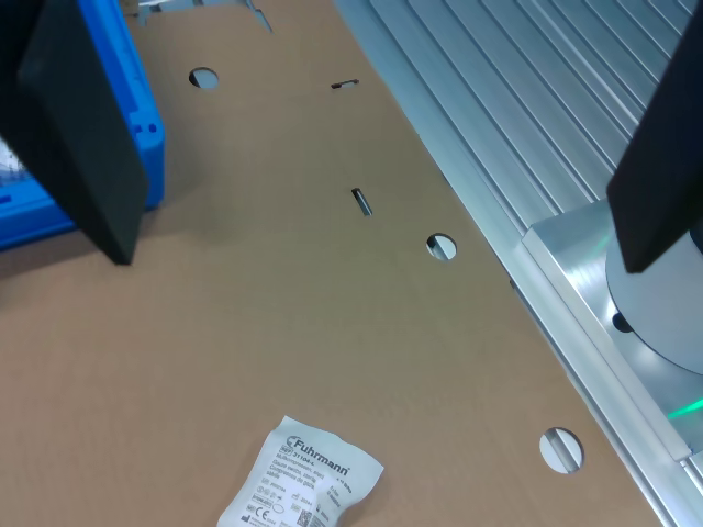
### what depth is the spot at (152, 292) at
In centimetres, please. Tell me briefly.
47.0 centimetres or so.

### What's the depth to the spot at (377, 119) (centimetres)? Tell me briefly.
The camera is 59.4 centimetres from the spot at (377, 119).

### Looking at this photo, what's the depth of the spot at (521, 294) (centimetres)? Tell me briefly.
Looks like 52.7 centimetres.

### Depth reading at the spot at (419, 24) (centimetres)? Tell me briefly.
The depth is 67.6 centimetres.

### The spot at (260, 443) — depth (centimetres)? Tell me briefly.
Roughly 43.0 centimetres from the viewpoint.

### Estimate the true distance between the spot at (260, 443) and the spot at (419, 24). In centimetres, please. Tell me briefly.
They're about 44.5 centimetres apart.

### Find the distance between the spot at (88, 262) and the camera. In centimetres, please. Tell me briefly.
About 47.3 centimetres.

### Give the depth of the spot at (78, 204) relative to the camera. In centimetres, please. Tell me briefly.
Looks like 10.0 centimetres.

